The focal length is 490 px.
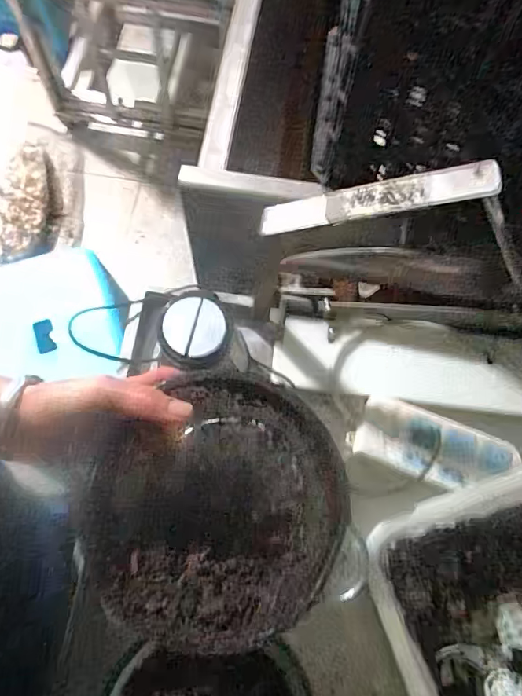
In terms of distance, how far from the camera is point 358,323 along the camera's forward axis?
1.980 feet

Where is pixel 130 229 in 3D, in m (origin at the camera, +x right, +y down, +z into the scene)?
(-0.387, -0.352, 1.448)

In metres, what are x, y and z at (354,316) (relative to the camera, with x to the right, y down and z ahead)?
(0.117, -0.040, 0.606)

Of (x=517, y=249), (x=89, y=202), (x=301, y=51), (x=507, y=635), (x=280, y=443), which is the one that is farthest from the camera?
(x=89, y=202)

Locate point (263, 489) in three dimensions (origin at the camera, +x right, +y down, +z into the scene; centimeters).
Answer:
(0.2, 12.0, 41.0)

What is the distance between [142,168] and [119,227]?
0.989 feet

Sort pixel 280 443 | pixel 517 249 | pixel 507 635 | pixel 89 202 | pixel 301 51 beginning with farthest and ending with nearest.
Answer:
pixel 89 202, pixel 301 51, pixel 517 249, pixel 507 635, pixel 280 443

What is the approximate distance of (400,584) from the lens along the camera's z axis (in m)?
0.45

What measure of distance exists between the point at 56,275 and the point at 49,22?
778mm

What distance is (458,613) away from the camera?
484 millimetres

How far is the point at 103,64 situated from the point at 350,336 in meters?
1.32

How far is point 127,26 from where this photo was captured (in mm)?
1893

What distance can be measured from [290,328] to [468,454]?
24.9 cm

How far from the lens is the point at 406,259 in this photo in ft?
2.07

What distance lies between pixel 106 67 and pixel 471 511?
155.1 centimetres

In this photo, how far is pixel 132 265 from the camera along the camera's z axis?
145.5 cm

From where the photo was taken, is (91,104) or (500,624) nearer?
(500,624)

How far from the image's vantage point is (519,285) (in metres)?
0.57

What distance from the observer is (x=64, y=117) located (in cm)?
156.7

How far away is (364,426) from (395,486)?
0.07 meters

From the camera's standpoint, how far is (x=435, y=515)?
1.511 ft

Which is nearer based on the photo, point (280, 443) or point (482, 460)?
point (280, 443)

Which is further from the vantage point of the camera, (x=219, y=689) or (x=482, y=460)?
(x=482, y=460)
